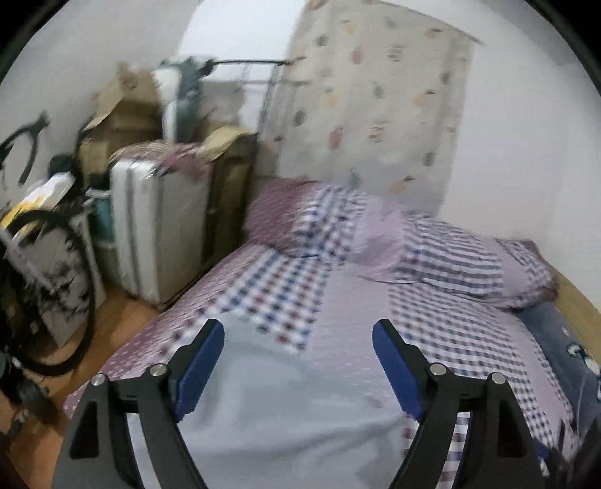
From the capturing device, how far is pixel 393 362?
0.275 ft

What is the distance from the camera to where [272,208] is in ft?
3.013

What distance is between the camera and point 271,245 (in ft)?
2.851

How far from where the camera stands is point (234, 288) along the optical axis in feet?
1.975

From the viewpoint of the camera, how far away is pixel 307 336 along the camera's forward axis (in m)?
0.527

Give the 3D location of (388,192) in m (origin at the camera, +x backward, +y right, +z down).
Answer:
(-1.265, 0.552, -0.420)

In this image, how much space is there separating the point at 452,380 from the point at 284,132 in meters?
1.452

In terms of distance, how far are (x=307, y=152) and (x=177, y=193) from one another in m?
0.800

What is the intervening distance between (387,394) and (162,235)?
93.3 cm

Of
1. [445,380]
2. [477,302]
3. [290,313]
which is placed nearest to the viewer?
[445,380]

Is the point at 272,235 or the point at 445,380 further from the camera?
the point at 272,235

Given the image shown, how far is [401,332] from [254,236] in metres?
0.622

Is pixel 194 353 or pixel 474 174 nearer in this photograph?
pixel 194 353

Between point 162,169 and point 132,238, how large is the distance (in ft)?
1.077

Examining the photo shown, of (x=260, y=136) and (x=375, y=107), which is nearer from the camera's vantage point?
(x=375, y=107)

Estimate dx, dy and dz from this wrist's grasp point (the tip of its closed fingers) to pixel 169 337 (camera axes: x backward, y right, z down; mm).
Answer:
(-280, -259, 120)

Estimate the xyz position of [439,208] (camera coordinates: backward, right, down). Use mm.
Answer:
(-1229, 903, -338)

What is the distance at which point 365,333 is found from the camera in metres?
0.583

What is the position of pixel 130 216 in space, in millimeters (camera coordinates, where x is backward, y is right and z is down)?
(-748, -665, -183)

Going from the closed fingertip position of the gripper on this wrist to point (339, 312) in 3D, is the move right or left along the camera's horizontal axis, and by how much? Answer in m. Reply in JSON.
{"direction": "right", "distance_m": 0.124}

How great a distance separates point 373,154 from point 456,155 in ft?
1.812

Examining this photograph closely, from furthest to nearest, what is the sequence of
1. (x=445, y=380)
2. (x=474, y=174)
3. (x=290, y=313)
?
(x=474, y=174), (x=290, y=313), (x=445, y=380)

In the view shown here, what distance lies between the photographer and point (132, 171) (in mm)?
665

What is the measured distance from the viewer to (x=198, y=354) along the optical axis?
0.079 metres

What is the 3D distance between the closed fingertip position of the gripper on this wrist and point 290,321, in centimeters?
44.4

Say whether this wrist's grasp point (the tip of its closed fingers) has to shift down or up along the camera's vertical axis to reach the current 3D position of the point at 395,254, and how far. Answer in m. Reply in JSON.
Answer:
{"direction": "up", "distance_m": 0.069}

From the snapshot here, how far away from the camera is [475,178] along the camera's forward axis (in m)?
1.084
